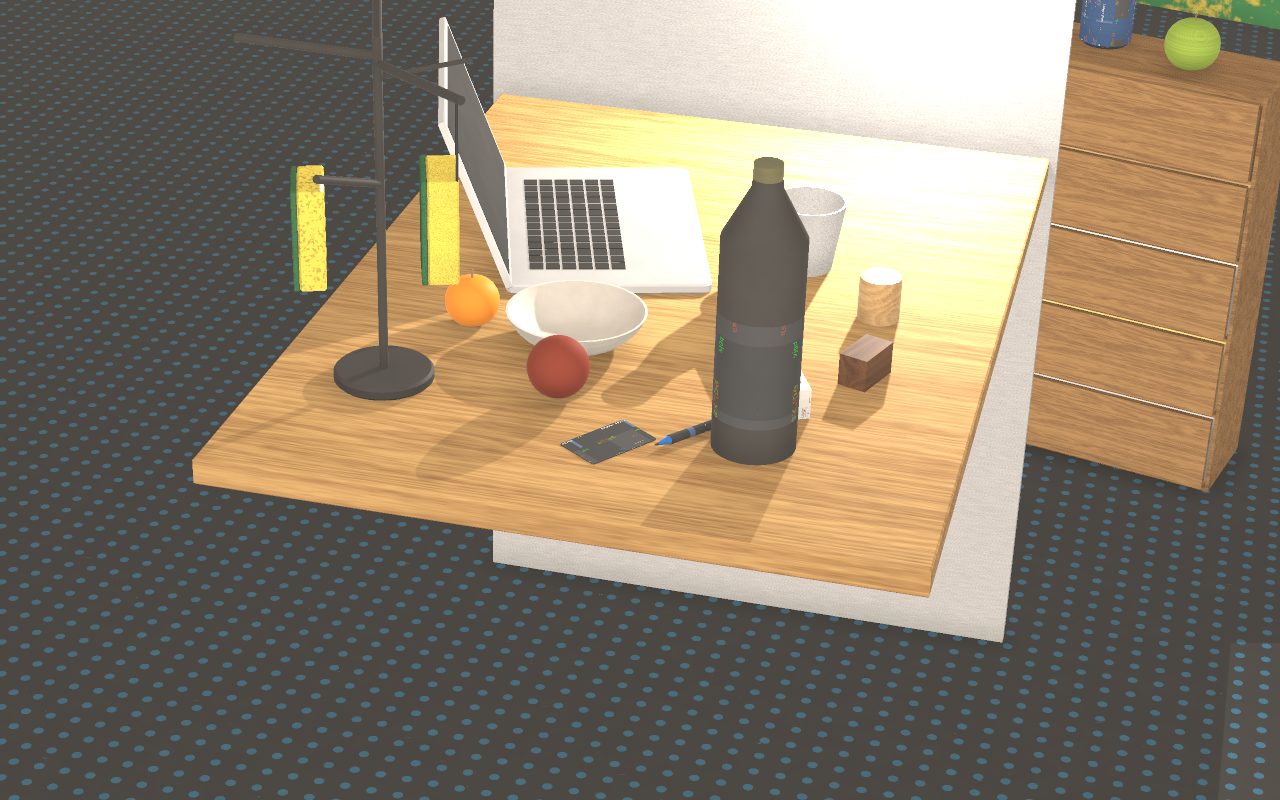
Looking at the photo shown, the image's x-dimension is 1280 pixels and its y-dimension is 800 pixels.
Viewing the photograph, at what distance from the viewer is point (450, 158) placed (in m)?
2.536

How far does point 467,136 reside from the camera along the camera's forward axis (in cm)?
292.6

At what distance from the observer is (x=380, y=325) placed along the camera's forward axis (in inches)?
104.89

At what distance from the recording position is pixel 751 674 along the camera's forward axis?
3.553m

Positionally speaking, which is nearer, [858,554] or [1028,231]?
[858,554]

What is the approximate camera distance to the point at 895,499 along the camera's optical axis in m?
2.502

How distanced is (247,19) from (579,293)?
10.669 ft

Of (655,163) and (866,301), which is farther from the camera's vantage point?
(655,163)

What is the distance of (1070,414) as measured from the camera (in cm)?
409.6

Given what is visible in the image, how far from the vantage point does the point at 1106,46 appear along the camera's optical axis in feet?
12.791

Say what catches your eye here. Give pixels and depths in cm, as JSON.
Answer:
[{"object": "bottle", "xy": [760, 323], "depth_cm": 248.0}, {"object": "bowl", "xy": [578, 313], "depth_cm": 282.9}]

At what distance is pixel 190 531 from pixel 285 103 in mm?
1780

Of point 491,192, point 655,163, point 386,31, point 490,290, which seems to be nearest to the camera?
point 490,290

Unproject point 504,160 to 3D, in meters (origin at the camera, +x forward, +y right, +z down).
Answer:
(3.239, -0.173, -0.306)

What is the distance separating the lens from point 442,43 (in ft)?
9.871

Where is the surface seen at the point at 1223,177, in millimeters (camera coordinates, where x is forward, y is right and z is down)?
(3805, 877, -334)

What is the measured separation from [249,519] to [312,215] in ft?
4.753

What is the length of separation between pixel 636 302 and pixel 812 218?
9.77 inches
